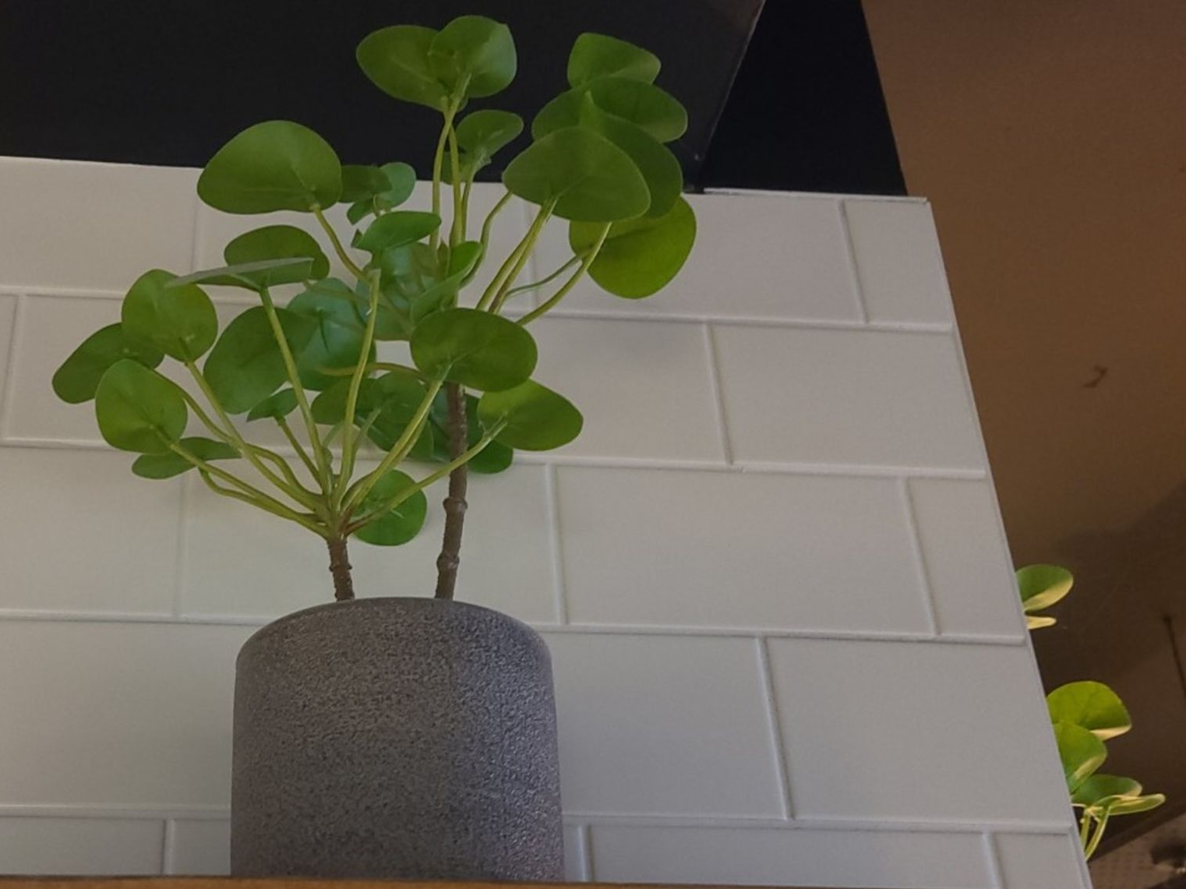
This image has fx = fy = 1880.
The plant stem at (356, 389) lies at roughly 26.0 inches from the camera.
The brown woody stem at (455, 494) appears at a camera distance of 26.8 inches.
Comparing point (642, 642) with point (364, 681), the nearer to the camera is point (364, 681).
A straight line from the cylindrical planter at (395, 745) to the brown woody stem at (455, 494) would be 4.5 inches long.
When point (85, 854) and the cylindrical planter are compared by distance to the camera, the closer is the cylindrical planter.
